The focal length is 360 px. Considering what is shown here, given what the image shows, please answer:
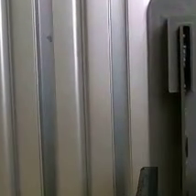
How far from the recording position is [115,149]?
7.98 inches

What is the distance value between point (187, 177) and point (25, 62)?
4.23 inches

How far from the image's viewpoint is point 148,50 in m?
0.190

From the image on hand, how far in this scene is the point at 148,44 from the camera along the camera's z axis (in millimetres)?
191

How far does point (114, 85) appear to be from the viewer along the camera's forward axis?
199mm

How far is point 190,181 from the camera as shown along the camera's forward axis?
0.190 meters

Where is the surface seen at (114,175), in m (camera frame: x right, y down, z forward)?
(0.010, 0.043, 0.204)

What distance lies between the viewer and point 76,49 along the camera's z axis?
0.200 metres

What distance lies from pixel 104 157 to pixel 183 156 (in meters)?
0.045

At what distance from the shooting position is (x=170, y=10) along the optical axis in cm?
18.3

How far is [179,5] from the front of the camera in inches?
7.15

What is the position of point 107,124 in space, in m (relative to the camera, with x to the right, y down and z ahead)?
(0.006, 0.014, 0.201)

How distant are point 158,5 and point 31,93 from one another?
8.4 cm

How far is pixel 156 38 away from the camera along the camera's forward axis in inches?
7.38

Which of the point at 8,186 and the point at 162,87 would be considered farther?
the point at 8,186

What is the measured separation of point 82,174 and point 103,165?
0.013 meters

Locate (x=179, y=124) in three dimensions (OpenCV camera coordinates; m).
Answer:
(0.044, 0.014, 0.190)

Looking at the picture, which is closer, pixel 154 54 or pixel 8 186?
pixel 154 54

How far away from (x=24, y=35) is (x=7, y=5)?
1.9 cm

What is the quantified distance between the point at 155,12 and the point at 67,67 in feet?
0.185
